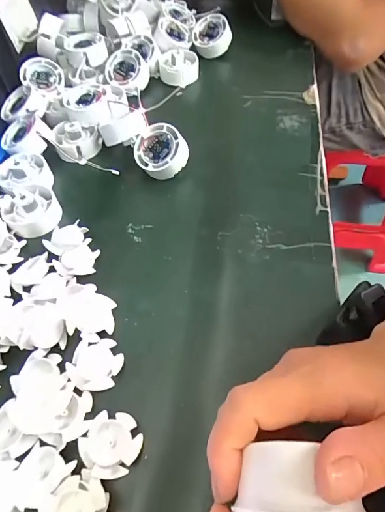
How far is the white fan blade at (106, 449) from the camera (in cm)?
25.4
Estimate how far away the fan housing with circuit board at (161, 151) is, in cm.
40.3
